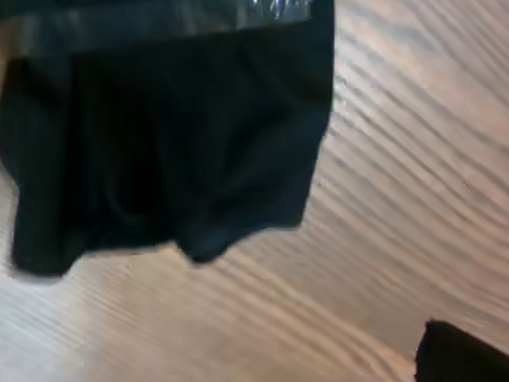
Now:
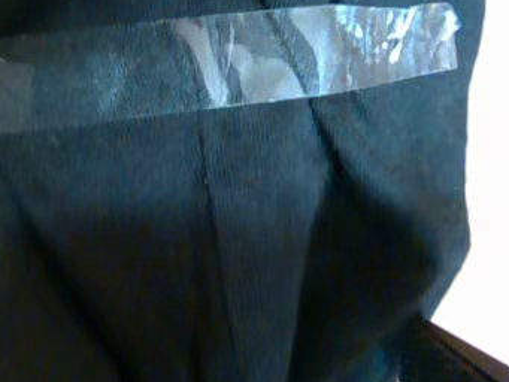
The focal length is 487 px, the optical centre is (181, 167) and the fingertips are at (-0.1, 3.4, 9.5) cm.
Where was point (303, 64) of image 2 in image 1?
[230, 17]
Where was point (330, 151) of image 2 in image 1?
[245, 56]
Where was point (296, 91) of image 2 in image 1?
[227, 29]
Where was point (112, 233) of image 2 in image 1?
[149, 93]
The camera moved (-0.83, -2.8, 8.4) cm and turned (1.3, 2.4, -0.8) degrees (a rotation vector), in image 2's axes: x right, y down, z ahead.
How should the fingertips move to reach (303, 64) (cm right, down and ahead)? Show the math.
Same point in image 1: (230, 17)
Lens distortion: small
Without the rotation = (230, 17) rotated by (-1.3, -2.4, 0.8) degrees = (211, 30)
Parallax in x = 211 − 303 = -92 px
Pixels from centre = 211 − 181 = 30 px
Depth = (focal length × move right − pixels from centre × move ahead) ÷ parallax = (487 × (-0.83) − 30 × 8.4) ÷ (-92) = (-404.21 − 252) ÷ (-92) = -656.21 ÷ (-92) = 7.1 cm
Right of the camera = (x − centre x) × depth ÷ focal length = (303 − 181) × 7.1 ÷ 487 = 1.8 cm
Down from the camera = (y − centre y) × depth ÷ focal length = (64 − 167) × 7.1 ÷ 487 = -1.5 cm
Offset = (right, down, depth) − fingertips = (1.8, -1.5, 7.1) − (-0.1, 3.4, 9.5) = (1.9, -4.9, -2.4) cm
If I closed now, would that point be between the fingertips? no
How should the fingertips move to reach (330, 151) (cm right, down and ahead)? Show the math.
Same point in image 1: (245, 56)
Lens distortion: small
Without the rotation = (245, 56) rotated by (-1.3, -2.4, 0.8) degrees = (226, 69)
Parallax in x = 226 − 330 = -104 px
Pixels from centre = 226 − 181 = 45 px
Depth = (focal length × move right − pixels from centre × move ahead) ÷ parallax = (487 × (-0.83) − 45 × 8.4) ÷ (-104) = (-404.21 − 378) ÷ (-104) = -782.21 ÷ (-104) = 7.5 cm
Right of the camera = (x − centre x) × depth ÷ focal length = (330 − 181) × 7.5 ÷ 487 = 2.3 cm
Down from the camera = (y − centre y) × depth ÷ focal length = (151 − 167) × 7.5 ÷ 487 = -0.2 cm
Offset = (right, down, depth) − fingertips = (2.3, -0.2, 7.5) − (-0.1, 3.4, 9.5) = (2.4, -3.6, -2.0) cm
If I closed now, would that point be between the fingertips? no
